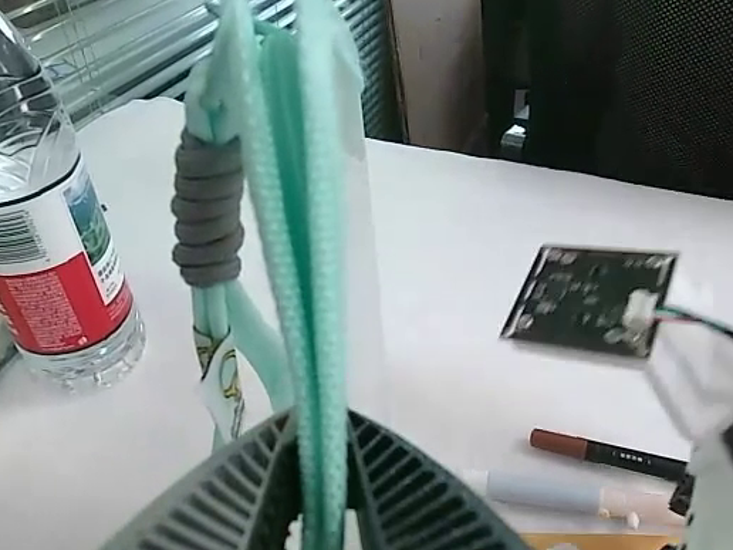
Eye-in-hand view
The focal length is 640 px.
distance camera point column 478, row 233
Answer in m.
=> Approximately 0.439 m.
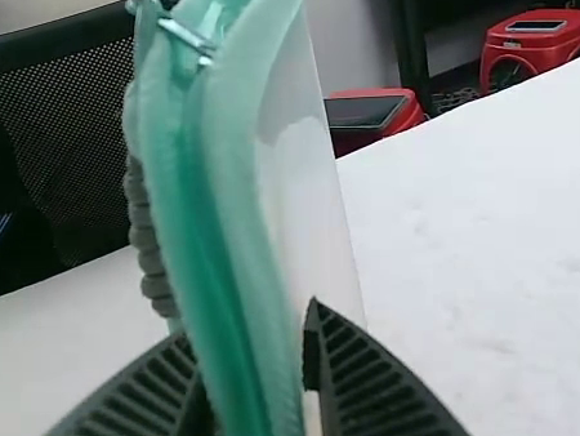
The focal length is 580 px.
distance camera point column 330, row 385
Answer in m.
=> Approximately 0.105 m.
